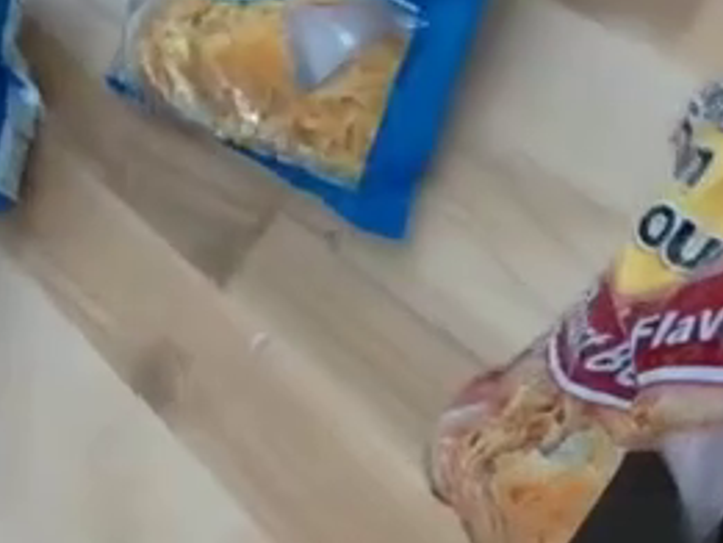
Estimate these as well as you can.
Looking through the camera, the spot at pixel [596, 383] is about 109 millimeters away.
The estimated depth of the spot at pixel [644, 264] from the camera is 110 millimeters.
The photo places the spot at pixel [713, 1] at a depth of 235 millimeters.
Straight-line distance, the spot at pixel [538, 522] to the spot at pixel [569, 175]: 149 millimeters.
The straight-line distance between the spot at pixel [292, 120] and the spot at pixel [344, 486] is 102 millimeters.
